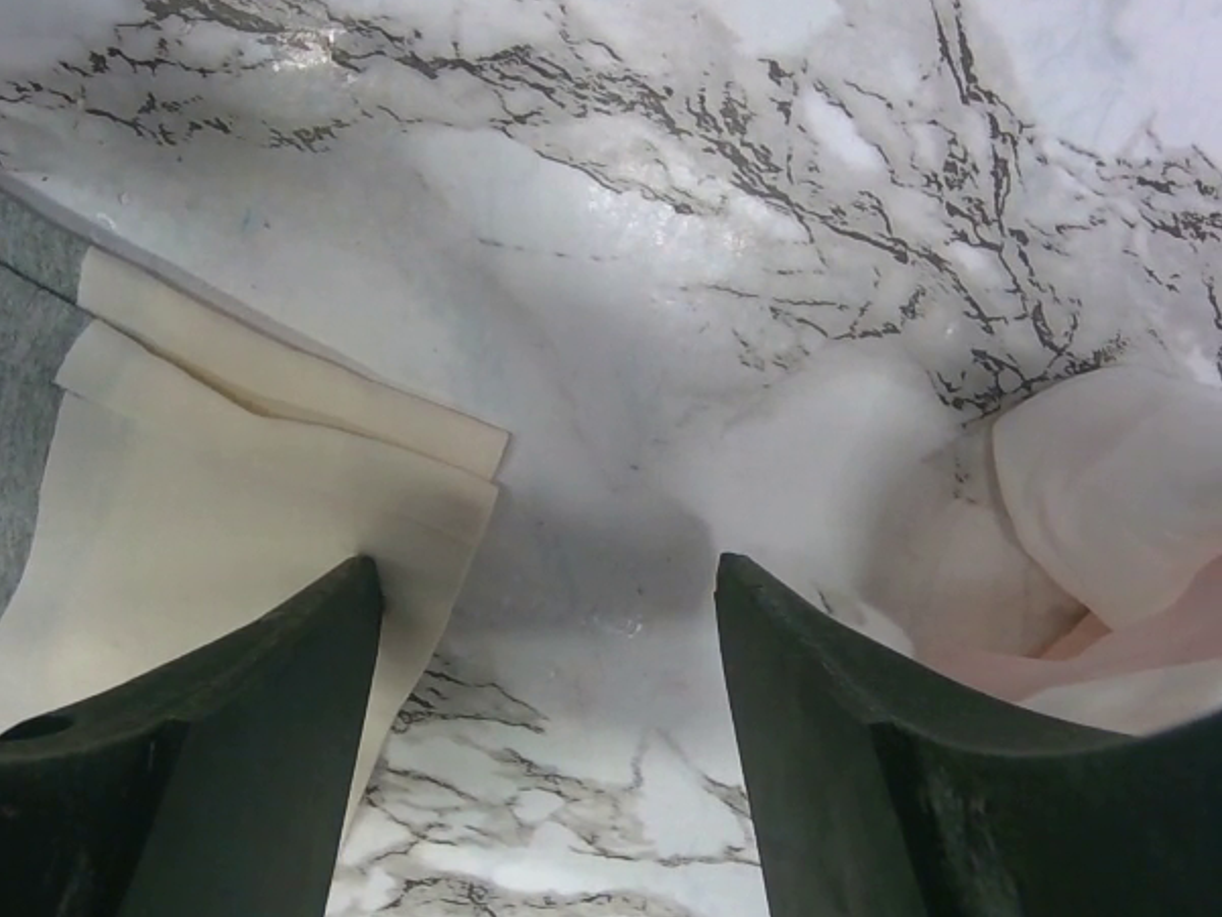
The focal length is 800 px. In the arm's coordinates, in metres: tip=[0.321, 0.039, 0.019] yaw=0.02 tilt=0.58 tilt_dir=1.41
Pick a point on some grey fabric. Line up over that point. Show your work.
Grey fabric: pixel (5, 322)
Where the gripper would land: (547, 558)
Gap right in the picture: about -0.089 m
Gap up in the picture: about 0.049 m
Picture right, in the arm's axes = (cos(yaw), sin(yaw)) = (cos(0.02), sin(0.02)) = (1.000, 0.020)
Picture up, in the arm's axes = (-sin(yaw), cos(yaw)) = (-0.020, 1.000)
Move = gap right * picture right + gap up * picture up = -0.089 * (1.000, 0.020) + 0.049 * (-0.020, 1.000) = (-0.090, 0.047) m
Goal = tip + move = (0.321, 0.039) + (-0.090, 0.047) = (0.231, 0.086) m
Distance to move = sqrt((-0.090)^2 + 0.047^2) = 0.102 m
Lined up to begin with (within 0.02 m)? 0.102 >= 0.02, so no
